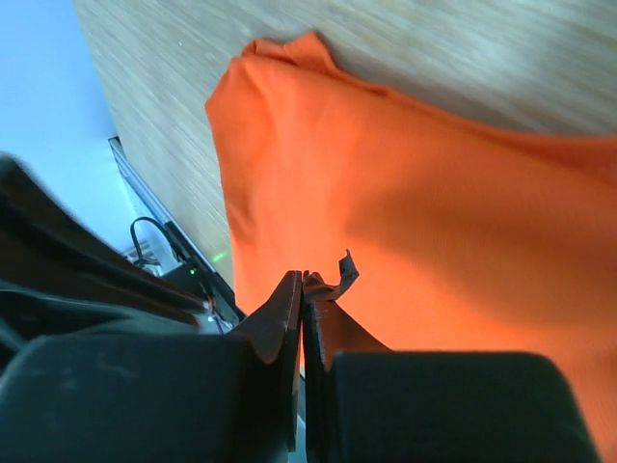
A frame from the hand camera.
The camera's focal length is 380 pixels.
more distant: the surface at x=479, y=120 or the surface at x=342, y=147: the surface at x=342, y=147
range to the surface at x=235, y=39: 214 mm
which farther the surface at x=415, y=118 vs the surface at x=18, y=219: the surface at x=18, y=219
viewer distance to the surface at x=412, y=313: 168 mm
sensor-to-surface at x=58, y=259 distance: 180 mm
